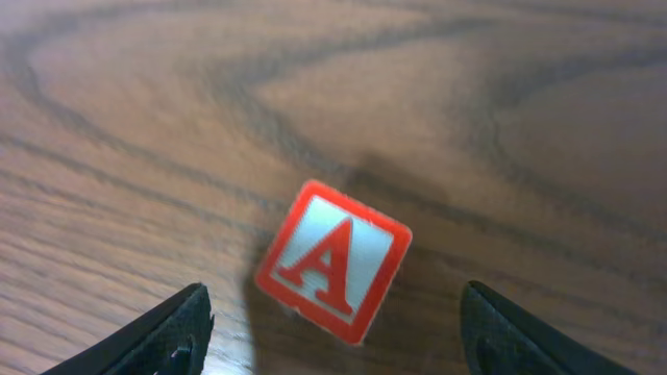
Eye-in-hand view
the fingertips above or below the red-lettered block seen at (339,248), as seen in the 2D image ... below
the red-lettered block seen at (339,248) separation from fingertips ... 27 millimeters
